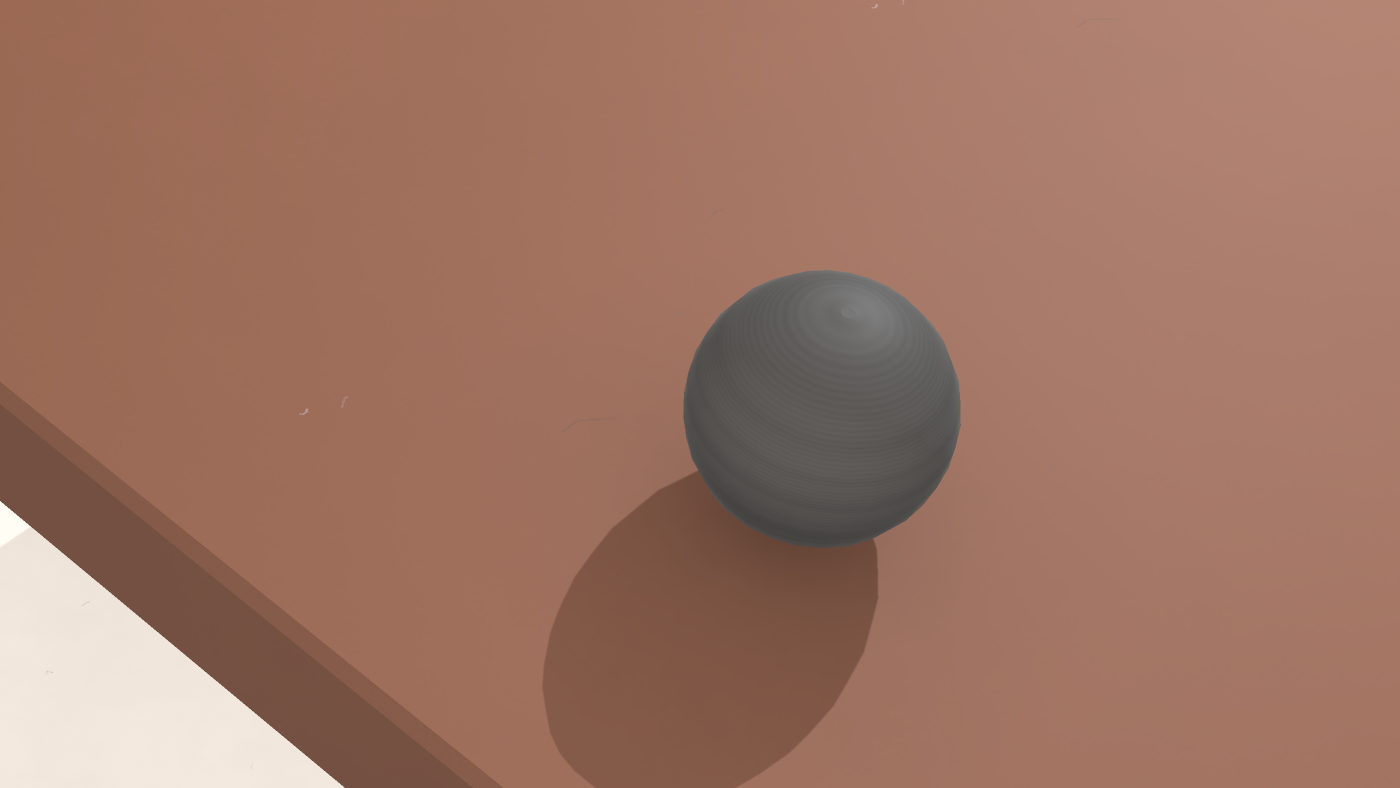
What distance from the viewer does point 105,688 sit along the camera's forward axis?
55.57 inches

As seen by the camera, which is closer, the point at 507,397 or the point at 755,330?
the point at 755,330

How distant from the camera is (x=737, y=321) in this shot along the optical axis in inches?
14.49

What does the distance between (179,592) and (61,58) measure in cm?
11.4

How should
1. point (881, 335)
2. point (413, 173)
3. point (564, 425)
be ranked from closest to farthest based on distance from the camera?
point (881, 335), point (564, 425), point (413, 173)

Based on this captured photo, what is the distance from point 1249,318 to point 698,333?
10.1 centimetres

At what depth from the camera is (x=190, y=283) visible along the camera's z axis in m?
0.41

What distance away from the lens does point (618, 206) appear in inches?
17.08

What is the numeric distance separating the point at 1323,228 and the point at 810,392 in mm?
146

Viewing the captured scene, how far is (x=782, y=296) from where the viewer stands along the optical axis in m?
0.37

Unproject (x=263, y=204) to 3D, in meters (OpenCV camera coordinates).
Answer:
(-0.075, -0.033, 0.421)

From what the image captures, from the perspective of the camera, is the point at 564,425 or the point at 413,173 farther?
the point at 413,173

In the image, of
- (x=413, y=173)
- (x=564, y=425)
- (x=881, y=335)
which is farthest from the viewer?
(x=413, y=173)

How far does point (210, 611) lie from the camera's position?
1.232 ft

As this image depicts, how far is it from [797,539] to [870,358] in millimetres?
31

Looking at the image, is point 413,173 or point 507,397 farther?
point 413,173

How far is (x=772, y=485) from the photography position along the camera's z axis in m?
0.36

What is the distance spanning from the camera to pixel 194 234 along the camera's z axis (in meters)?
0.41

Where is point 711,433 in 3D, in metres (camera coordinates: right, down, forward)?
(0.002, 0.006, 0.366)

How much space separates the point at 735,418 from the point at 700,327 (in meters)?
0.06

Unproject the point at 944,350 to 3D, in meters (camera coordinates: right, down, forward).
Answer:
(0.037, -0.007, 0.372)

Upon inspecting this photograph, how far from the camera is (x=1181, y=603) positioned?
1.282ft
